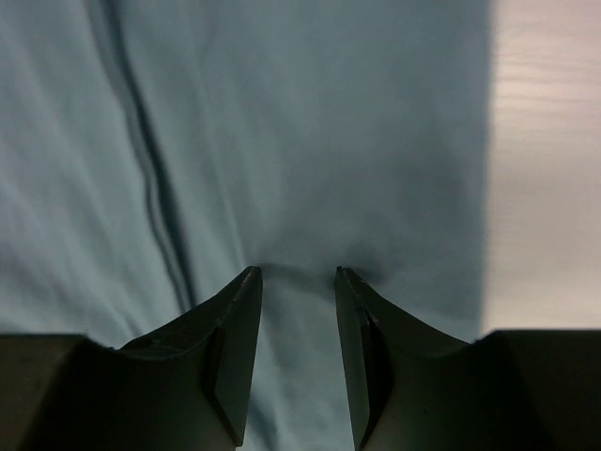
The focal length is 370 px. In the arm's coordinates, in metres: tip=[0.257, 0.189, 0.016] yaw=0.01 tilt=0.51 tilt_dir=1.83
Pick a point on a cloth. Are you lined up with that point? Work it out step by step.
Cloth: at (191, 141)
Spot straight below the gripper: (301, 262)
Gap right in the image ~ -0.043 m
Gap up in the image ~ 0.051 m
Image right, in the arm's axes = (cos(yaw), sin(yaw)) = (cos(0.01), sin(0.01)) = (1.000, 0.010)
Image up, in the arm's axes = (-sin(yaw), cos(yaw)) = (-0.010, 1.000)
Move = gap right * image right + gap up * image up = -0.043 * (1.000, 0.010) + 0.051 * (-0.010, 1.000) = (-0.044, 0.051) m
New position = tip + move = (0.257, 0.189) + (-0.044, 0.051) = (0.213, 0.240) m
Distance to move = sqrt((-0.044)**2 + 0.051**2) = 0.067 m
Lined up (within 0.02 m)? 0.067 >= 0.02, so no
